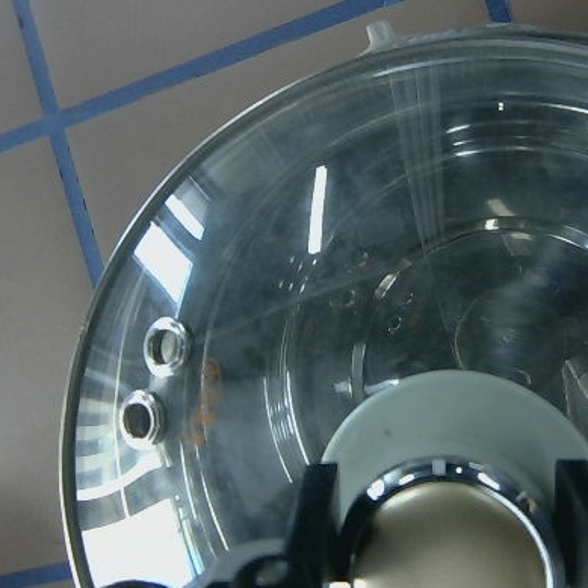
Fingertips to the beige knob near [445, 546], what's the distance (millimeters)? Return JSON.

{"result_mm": 21}

